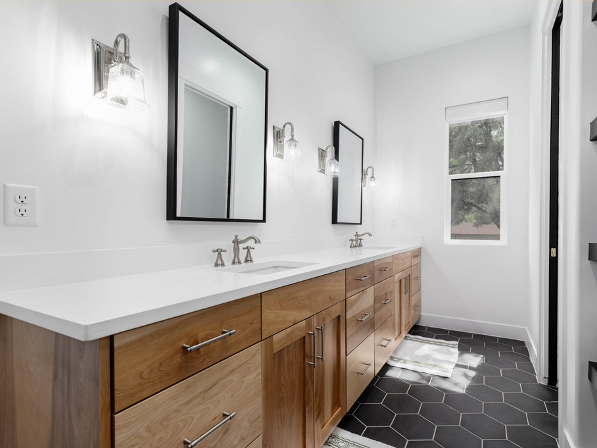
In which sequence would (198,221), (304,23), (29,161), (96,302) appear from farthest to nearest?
(304,23) > (198,221) > (29,161) > (96,302)

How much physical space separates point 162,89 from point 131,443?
1.28 meters

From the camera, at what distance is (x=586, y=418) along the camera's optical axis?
1239 mm

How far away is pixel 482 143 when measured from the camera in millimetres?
3232

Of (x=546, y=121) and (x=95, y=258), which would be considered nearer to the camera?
(x=95, y=258)

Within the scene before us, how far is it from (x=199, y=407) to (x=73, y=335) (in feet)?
1.29

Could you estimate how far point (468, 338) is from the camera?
3015mm

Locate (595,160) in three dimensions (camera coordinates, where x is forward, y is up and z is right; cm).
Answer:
(120, 24, 112)

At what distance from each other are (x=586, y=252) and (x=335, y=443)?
1.37 metres

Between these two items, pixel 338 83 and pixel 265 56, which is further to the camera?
pixel 338 83

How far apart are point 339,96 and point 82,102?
2232 mm

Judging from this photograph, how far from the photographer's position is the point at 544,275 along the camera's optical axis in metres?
2.04

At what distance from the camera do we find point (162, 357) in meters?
0.81

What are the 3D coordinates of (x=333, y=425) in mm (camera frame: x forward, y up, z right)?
(1586, -964, 167)

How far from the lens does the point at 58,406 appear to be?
78 centimetres

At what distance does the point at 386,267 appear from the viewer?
234 centimetres

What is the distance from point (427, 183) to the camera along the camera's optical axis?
3.40 m

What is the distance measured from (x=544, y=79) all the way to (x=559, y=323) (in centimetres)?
159

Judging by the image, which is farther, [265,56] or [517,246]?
[517,246]

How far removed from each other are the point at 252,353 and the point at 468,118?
321 cm

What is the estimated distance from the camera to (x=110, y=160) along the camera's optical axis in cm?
125

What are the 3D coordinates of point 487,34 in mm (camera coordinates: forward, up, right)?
(3133, 1830, 1829)

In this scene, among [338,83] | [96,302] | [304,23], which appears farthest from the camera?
[338,83]
